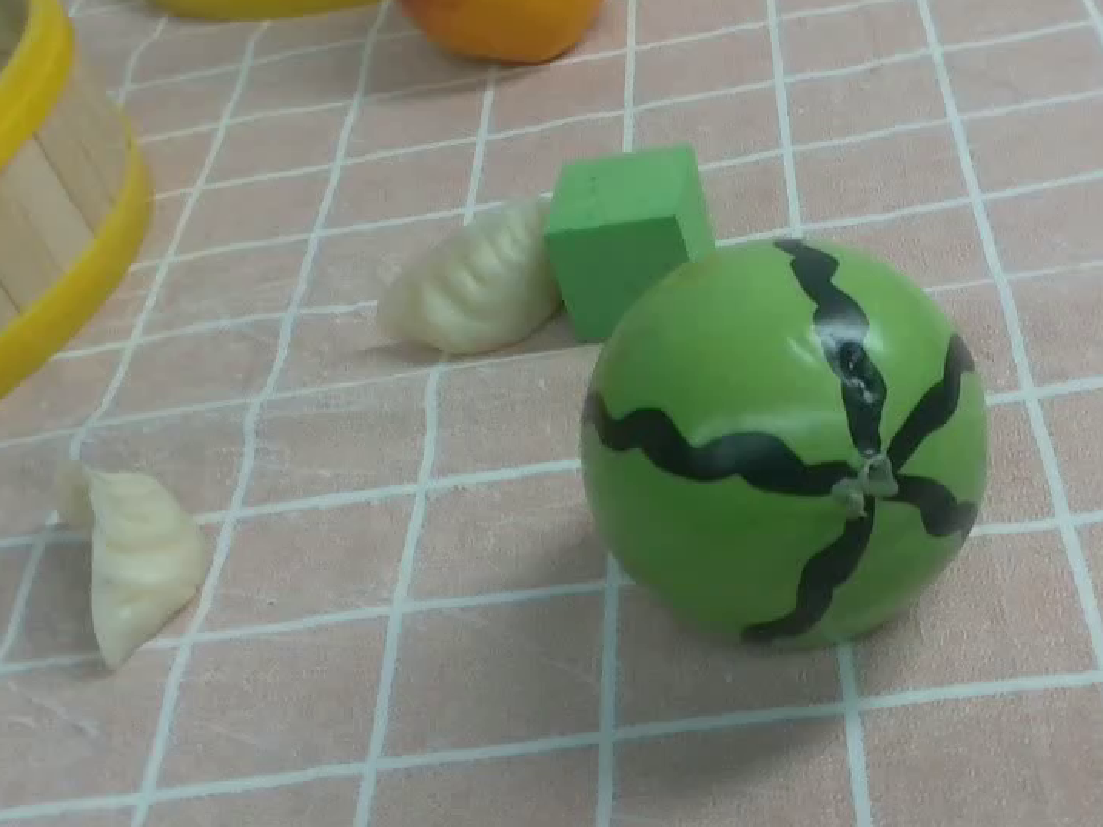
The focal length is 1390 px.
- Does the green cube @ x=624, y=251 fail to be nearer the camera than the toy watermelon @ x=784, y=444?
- yes
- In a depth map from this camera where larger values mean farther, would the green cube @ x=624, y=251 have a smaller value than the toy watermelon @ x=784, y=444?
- no
